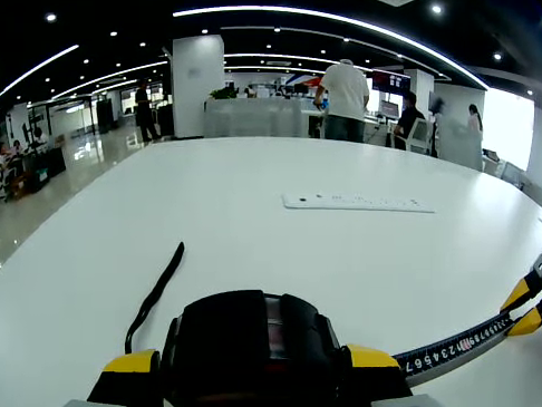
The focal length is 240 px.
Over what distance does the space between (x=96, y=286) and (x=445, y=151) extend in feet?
5.265

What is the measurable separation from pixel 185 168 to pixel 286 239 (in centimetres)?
33.7

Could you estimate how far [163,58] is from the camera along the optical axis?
4.905 meters

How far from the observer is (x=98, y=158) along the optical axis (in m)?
3.581

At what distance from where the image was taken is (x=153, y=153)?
671mm

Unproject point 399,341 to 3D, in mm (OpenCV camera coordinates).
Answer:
(106, 107, 146)

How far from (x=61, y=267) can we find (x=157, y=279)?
14.5cm

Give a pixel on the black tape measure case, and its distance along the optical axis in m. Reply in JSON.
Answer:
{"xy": [252, 351], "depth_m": 0.065}

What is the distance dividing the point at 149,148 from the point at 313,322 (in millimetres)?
822

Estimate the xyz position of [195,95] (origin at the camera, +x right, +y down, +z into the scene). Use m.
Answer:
(-1.757, -2.662, 5.095)

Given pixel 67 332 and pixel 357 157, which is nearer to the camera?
pixel 67 332

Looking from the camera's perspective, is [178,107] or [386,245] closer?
[386,245]

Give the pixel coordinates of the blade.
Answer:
(463, 345)

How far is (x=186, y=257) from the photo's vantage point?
0.770 ft

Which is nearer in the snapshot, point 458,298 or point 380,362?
point 380,362

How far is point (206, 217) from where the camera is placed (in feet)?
1.015

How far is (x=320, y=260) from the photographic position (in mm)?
239

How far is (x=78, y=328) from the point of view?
132 millimetres

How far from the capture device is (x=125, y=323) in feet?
0.487
